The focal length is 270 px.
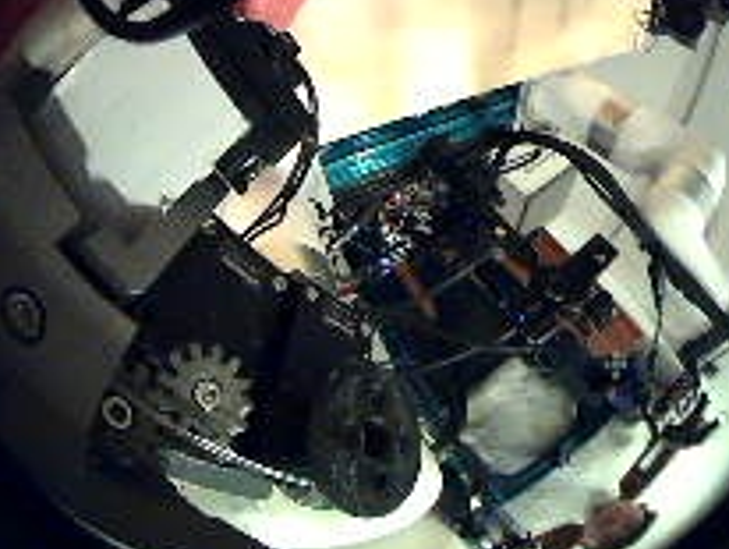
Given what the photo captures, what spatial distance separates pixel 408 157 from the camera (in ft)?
1.097

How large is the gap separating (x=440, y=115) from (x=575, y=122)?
0.199 meters

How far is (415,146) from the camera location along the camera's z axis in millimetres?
322

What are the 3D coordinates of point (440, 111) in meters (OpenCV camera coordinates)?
(0.098, -0.199, 0.286)

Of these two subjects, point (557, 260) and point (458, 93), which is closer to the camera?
point (458, 93)

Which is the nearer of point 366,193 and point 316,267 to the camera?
point 316,267

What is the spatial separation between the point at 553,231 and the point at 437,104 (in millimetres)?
1516

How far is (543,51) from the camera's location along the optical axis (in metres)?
0.200

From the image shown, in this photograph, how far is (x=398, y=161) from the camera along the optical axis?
0.334 metres

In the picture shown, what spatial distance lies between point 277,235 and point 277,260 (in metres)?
0.024

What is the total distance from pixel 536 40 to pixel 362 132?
0.242 m

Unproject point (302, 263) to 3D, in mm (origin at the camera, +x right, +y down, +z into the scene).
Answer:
(-46, -6, 208)

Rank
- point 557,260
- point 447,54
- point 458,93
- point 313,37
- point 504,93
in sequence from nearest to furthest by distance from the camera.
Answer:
point 313,37 < point 447,54 < point 458,93 < point 504,93 < point 557,260

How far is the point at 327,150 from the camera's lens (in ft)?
0.917

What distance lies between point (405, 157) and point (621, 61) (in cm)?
108.2

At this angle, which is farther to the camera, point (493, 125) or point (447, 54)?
point (493, 125)

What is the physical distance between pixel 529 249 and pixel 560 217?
4.710 feet

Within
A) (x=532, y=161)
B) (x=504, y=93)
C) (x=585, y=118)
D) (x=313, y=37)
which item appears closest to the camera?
(x=313, y=37)

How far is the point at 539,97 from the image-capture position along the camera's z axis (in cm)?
28.4

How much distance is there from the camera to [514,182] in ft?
3.265

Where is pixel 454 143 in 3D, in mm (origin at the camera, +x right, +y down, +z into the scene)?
(132, -180, 341)

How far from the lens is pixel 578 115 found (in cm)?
24.9

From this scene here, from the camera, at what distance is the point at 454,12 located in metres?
0.140
